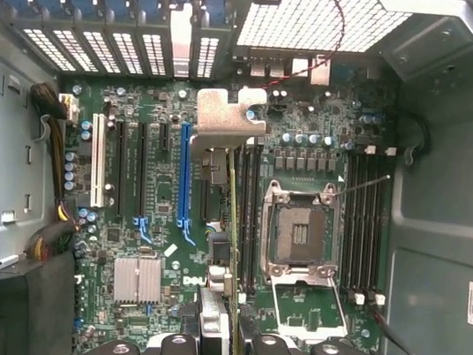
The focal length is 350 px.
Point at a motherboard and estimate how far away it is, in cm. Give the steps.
Position in the image: (155, 222)
Edge pixels: (76, 210), (387, 210)
Size in the image = 387 - 76 = 311 px
True size ≈ 30.6 cm
Distance from the camera = focal length · true size / size in the image = 350 · 30.6 / 311 = 34.4 cm
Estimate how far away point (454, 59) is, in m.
0.240
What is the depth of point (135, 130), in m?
0.332
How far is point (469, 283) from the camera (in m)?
0.251
